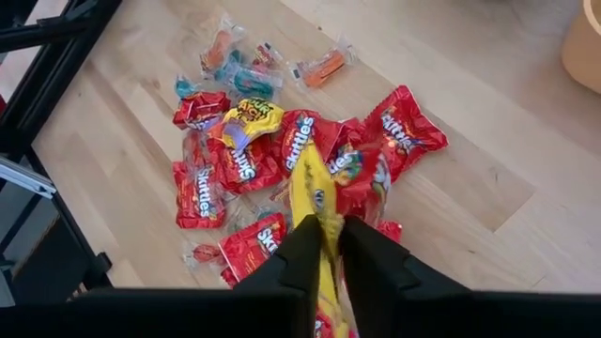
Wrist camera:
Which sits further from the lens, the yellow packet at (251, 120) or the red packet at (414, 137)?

yellow packet

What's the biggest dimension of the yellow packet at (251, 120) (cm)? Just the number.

6.4

